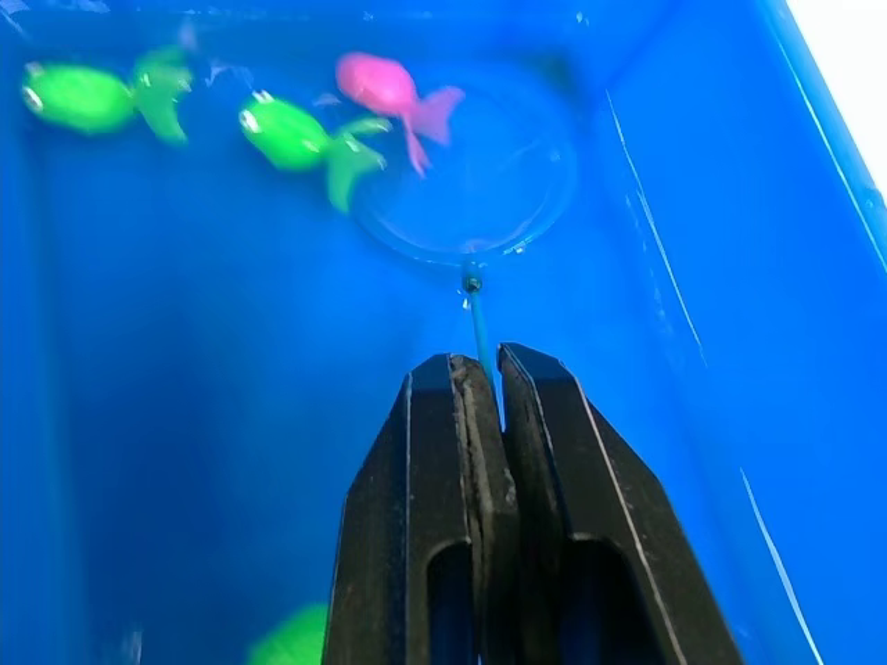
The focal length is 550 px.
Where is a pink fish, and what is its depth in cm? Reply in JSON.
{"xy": [374, 82], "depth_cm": 15.9}
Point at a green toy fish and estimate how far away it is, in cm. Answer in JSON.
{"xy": [294, 142], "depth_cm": 14.8}
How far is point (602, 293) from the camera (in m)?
0.171
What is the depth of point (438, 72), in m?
0.177
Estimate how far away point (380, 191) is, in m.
0.160
